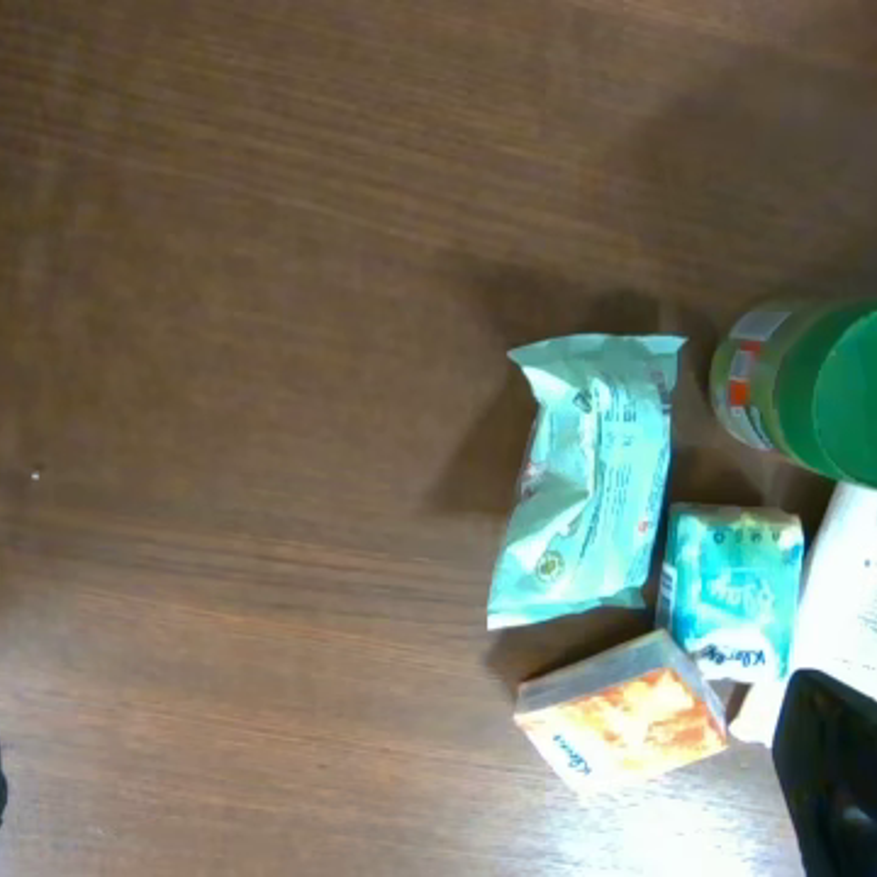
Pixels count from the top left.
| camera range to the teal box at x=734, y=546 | 0.330 m. |
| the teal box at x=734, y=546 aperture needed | 0.056 m. |
